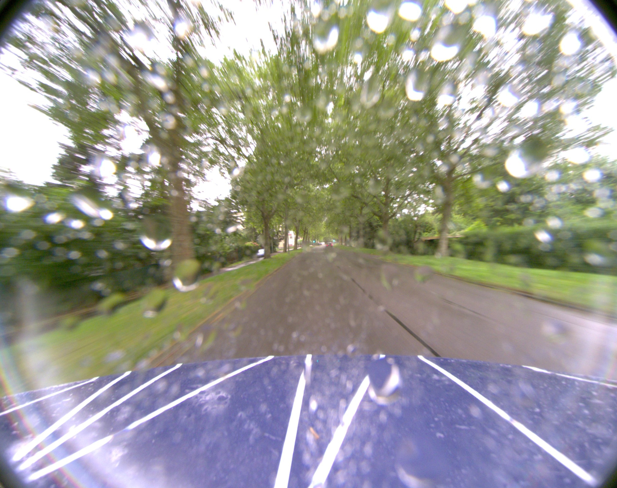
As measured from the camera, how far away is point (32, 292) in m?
8.18

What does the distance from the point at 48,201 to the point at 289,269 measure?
12.0 m

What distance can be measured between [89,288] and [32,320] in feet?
9.18

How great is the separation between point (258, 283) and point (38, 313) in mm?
7769

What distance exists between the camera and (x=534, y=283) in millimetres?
6394

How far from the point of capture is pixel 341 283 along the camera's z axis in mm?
8536

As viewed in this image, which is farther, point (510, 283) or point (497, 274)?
point (497, 274)

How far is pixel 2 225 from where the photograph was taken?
26.5ft

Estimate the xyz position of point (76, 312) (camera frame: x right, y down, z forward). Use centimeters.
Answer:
(-1018, 290, 947)

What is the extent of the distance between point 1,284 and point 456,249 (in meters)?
30.7

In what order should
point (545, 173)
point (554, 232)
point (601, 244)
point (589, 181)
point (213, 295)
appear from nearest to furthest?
point (213, 295)
point (601, 244)
point (554, 232)
point (545, 173)
point (589, 181)

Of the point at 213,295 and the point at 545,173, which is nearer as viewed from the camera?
the point at 213,295

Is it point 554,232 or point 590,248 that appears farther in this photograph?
point 554,232

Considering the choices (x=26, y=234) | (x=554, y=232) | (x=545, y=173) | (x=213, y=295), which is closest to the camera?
(x=213, y=295)

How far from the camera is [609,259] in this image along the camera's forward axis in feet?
32.0

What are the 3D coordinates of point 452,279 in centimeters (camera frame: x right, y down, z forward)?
(554, 127, 839)

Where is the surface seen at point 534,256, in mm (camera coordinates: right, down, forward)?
(13509, 595, 13001)

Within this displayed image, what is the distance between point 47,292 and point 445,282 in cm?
1573

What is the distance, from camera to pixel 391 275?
1011 cm

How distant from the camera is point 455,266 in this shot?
1042 cm

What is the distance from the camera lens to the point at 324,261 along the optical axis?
58.7ft

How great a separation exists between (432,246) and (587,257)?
15535mm

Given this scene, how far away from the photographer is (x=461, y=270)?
903 cm
